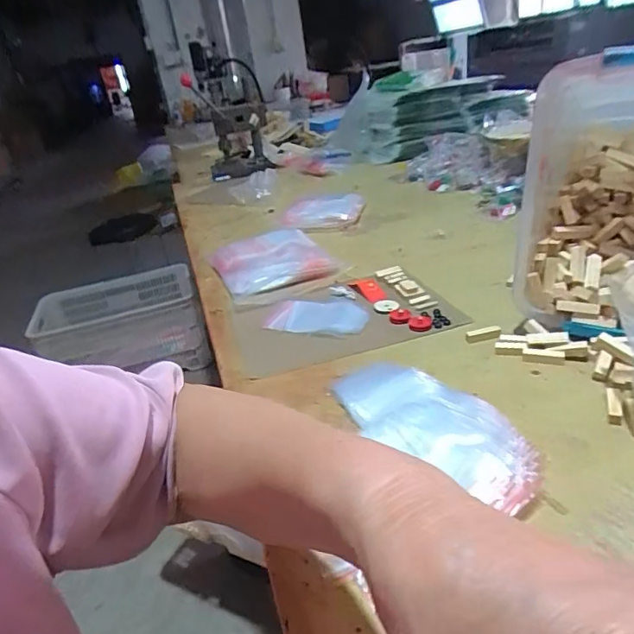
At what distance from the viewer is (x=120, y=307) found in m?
2.227

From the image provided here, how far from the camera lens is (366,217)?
1.104m

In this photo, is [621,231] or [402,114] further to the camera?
[402,114]

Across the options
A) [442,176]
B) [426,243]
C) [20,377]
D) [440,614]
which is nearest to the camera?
[440,614]

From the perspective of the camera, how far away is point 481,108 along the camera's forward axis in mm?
1906

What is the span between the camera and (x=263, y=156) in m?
1.697

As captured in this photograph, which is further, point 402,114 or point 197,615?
point 402,114

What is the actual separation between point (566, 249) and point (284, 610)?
1.570ft

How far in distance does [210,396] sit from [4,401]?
0.127 metres

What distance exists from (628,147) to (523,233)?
0.166m

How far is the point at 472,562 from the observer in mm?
133

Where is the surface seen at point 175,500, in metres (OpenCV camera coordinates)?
(-0.091, 0.118, 0.317)

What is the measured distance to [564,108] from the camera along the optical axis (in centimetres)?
54.2

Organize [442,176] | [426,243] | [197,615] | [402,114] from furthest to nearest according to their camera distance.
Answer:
[402,114] > [442,176] > [197,615] > [426,243]

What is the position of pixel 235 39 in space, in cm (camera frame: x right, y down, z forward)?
(-38.1, -129.5, 230.2)

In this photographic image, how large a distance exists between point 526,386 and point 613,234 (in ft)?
0.742

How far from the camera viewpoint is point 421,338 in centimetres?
60.5

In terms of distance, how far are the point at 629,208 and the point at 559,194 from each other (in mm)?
80

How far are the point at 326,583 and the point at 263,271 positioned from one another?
0.548 meters

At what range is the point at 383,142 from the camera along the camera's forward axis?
1.727m

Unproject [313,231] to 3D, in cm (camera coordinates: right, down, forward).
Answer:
(-0.8, -18.2, 104.3)

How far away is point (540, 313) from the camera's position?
553mm

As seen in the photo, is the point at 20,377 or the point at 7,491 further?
the point at 20,377
